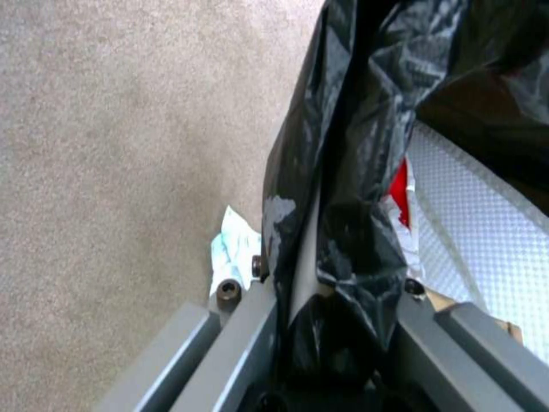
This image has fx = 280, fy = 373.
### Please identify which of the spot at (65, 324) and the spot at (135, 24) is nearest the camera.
That would be the spot at (65, 324).

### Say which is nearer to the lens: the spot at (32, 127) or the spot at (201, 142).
The spot at (32, 127), it seems.

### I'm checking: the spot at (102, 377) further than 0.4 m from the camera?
No.

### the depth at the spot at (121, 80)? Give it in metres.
About 0.351 m.

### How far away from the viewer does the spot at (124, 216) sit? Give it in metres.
Somewhere near 0.336 m.

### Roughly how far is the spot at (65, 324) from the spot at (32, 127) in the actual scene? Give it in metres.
Straight line: 0.154 m.

